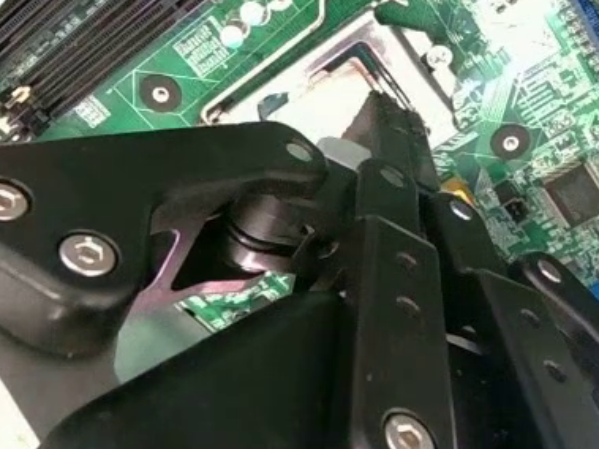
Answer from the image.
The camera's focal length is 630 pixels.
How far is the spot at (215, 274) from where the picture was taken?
Approximately 11.0 centimetres.
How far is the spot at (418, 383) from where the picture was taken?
Its depth is about 7.3 centimetres.
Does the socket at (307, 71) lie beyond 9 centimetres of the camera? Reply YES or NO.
YES
